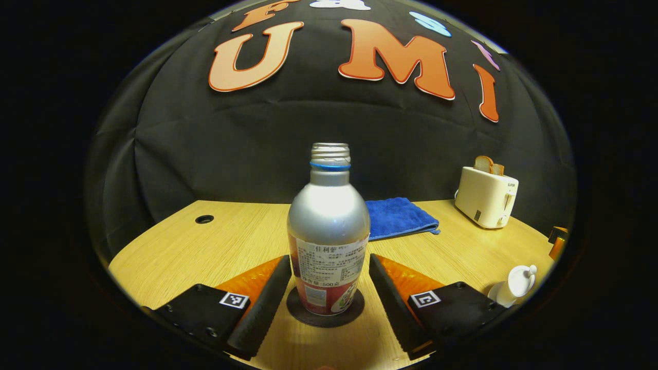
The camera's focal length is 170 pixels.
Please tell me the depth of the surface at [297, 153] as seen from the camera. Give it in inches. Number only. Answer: 14.1
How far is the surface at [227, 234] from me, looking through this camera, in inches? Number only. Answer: 9.9
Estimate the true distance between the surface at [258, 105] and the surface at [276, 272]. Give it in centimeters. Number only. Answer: 37.4
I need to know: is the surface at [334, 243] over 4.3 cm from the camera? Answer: yep
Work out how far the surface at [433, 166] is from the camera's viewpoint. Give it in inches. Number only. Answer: 15.3
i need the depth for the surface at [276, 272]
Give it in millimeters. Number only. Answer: 108
